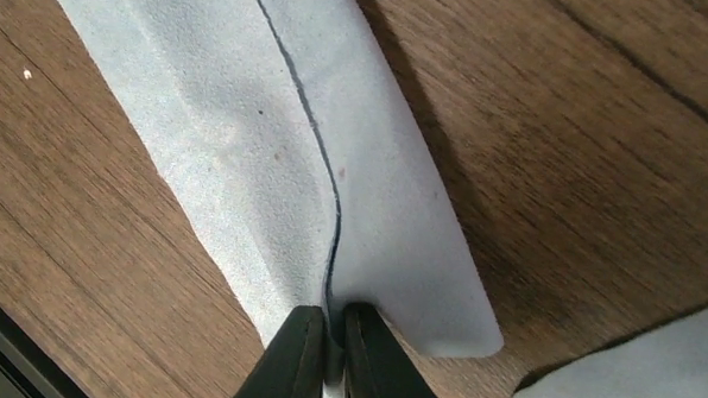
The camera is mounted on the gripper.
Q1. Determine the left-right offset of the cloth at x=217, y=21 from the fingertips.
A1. 2.4cm to the left

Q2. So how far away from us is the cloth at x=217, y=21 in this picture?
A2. roughly 9.4cm

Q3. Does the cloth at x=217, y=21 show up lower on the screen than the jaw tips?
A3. no

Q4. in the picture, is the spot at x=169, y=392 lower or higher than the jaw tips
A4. lower

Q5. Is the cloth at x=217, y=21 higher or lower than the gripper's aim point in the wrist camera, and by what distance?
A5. 5.8cm up

